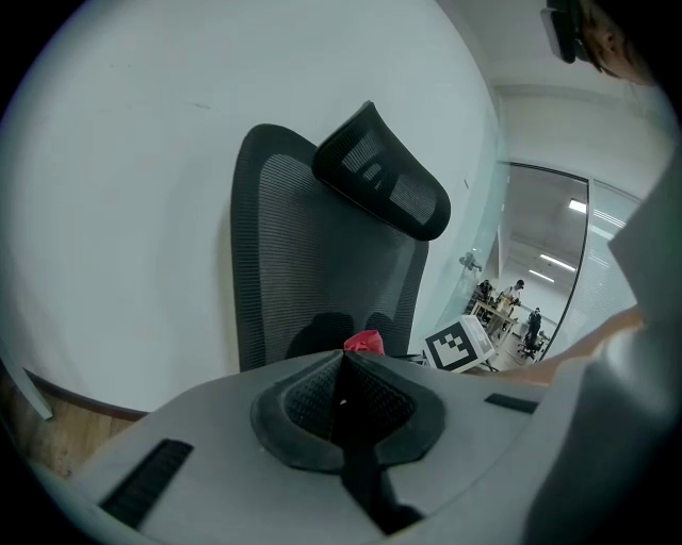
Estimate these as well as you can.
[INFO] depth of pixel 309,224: 0.244 m
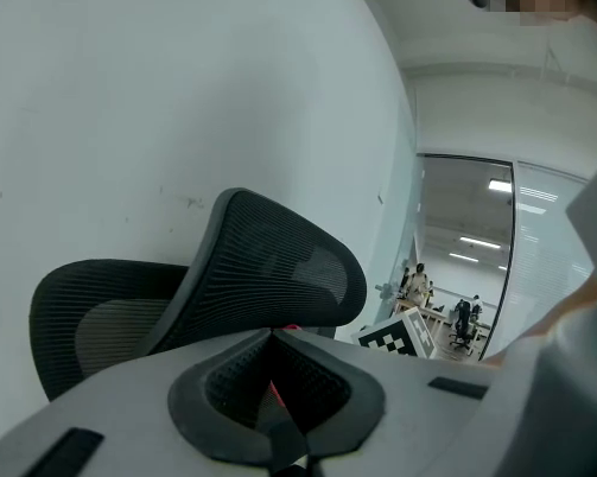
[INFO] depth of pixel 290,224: 0.229 m
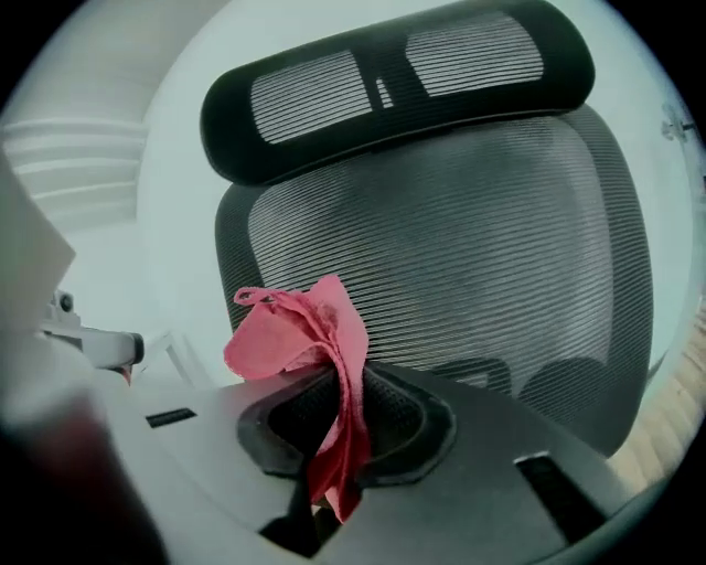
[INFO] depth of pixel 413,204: 0.118 m
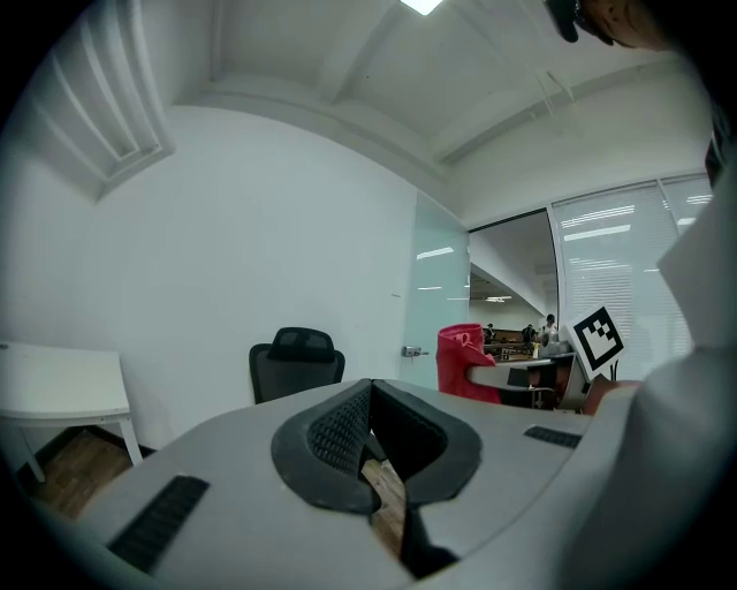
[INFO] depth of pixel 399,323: 1.339 m
